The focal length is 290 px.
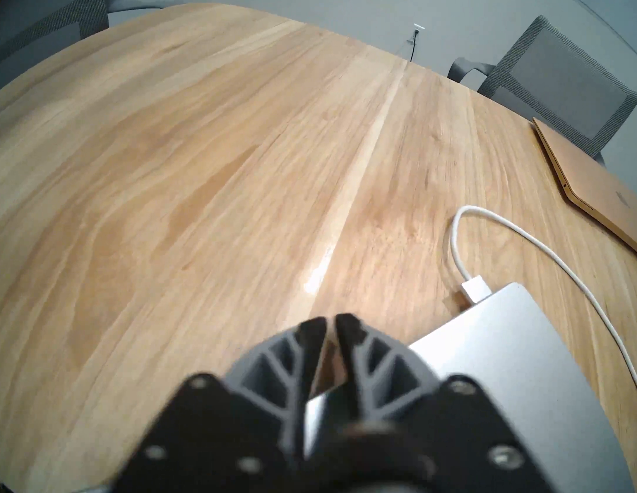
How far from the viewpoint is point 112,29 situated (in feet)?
0.82

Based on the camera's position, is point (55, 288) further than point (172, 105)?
No

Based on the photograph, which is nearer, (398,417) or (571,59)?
(398,417)

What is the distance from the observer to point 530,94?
0.86 meters

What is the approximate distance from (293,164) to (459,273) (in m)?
0.12

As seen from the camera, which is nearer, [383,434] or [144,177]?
[383,434]

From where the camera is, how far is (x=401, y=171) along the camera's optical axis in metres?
0.21

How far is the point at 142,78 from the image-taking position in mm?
200

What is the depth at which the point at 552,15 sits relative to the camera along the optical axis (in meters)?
1.25

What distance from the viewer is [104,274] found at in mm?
112

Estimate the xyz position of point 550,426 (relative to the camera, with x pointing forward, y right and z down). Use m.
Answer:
(0.101, 0.103, 0.080)

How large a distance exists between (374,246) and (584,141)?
1.12 m

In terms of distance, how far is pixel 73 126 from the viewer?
15.5 cm

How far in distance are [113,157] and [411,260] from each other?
0.18 m

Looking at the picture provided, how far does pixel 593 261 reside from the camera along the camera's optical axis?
21.7cm

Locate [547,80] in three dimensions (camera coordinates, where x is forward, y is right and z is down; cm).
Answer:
(80.4, 77.8, -57.4)

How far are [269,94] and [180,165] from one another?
0.11m
